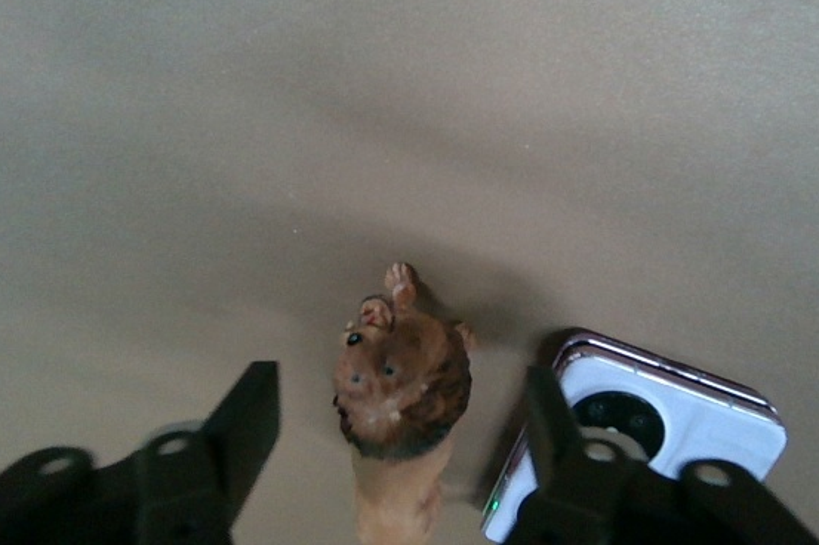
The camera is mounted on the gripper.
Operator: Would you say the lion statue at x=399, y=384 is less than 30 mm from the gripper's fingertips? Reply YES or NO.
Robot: NO.
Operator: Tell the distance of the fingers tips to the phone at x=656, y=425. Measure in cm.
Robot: About 7.6 cm.
